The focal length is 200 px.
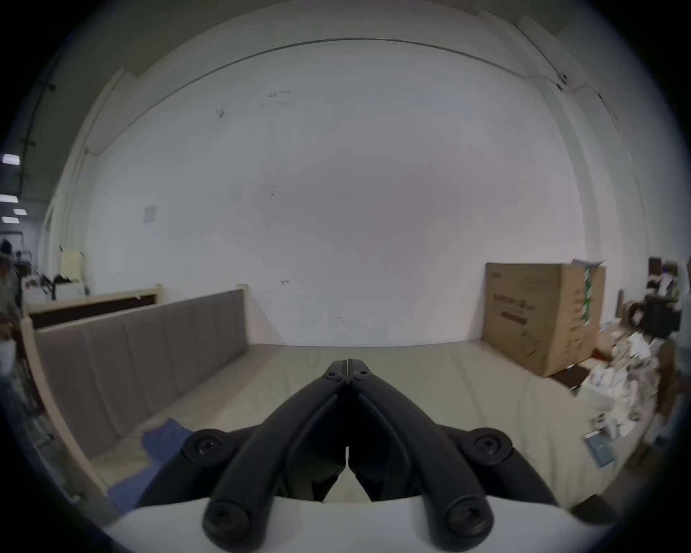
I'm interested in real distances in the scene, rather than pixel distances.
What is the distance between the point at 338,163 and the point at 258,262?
0.780 meters

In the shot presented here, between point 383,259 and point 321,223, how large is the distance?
41.4cm

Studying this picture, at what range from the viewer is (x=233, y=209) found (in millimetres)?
1169

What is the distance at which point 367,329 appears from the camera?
1171 mm

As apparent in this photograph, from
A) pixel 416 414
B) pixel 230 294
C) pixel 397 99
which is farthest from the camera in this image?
pixel 397 99

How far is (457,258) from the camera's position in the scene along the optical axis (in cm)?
112.6

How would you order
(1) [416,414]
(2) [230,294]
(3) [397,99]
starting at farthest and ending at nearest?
(3) [397,99] > (2) [230,294] > (1) [416,414]

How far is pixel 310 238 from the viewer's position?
116.3cm

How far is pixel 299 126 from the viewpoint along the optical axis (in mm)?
1131

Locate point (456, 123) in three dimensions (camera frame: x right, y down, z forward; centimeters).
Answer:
(79.6, -111.1, 106.0)

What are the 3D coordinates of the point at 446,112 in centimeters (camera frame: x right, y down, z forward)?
(74.1, -121.0, 106.1)

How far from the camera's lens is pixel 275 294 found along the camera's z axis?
118.5 centimetres

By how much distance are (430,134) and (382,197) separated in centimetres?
60.6

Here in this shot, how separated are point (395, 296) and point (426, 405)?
668mm

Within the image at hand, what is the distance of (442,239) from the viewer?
44.29 inches

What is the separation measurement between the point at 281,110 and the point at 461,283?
1.727 m

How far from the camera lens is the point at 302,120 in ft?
3.700

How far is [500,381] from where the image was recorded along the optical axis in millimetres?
617

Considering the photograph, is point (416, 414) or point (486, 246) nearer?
point (416, 414)

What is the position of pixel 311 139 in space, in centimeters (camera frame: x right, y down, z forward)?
(-22.4, -90.2, 113.1)

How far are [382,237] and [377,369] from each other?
0.711 m

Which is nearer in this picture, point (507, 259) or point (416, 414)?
point (416, 414)
